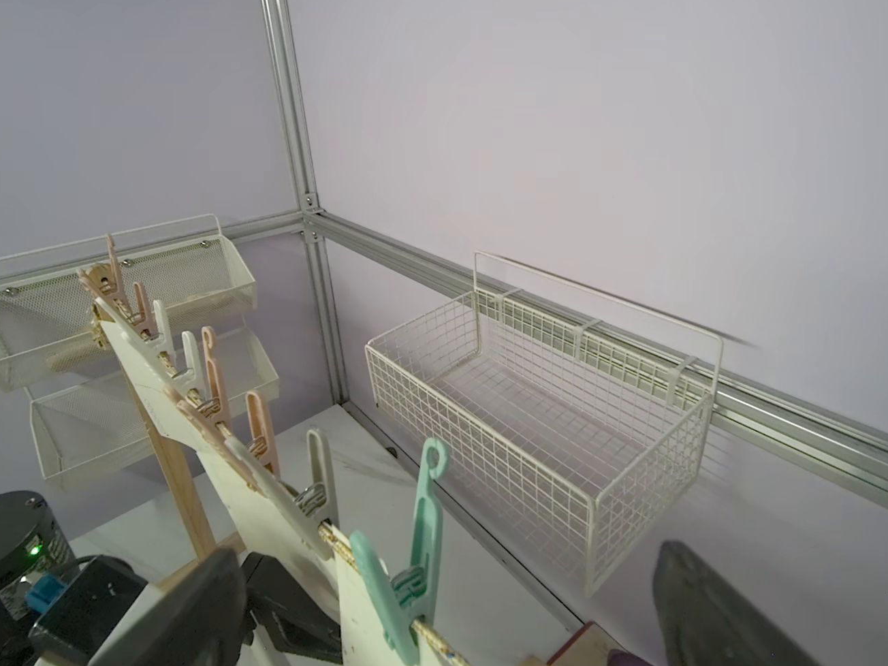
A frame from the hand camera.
Aligning with the teal clothespin at <405, 594>. Lateral correction? Vertical correction? In millimeters, please.
=> left 14 mm, down 71 mm
Tell me how much farther the gripper must advance to line up with the teal clothespin at <405, 594>. In millimeters, please.
=> approximately 41 mm
